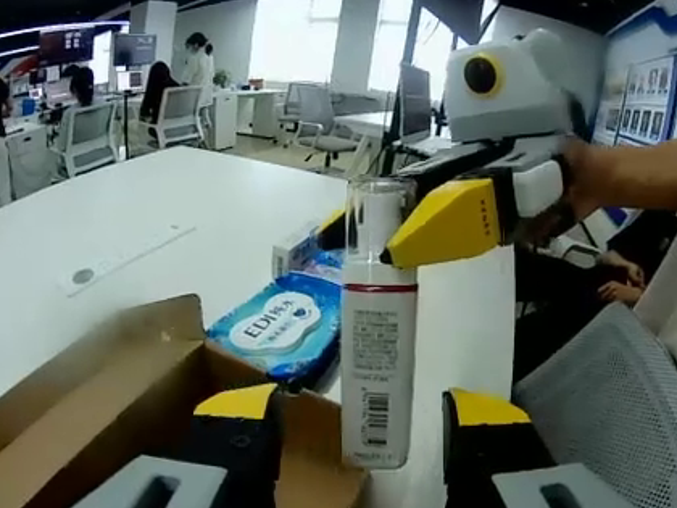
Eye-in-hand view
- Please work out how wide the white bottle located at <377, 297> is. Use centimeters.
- 2.6 cm
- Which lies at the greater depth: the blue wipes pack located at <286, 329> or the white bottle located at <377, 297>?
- the blue wipes pack
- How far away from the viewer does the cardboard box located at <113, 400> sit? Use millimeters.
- 178 mm
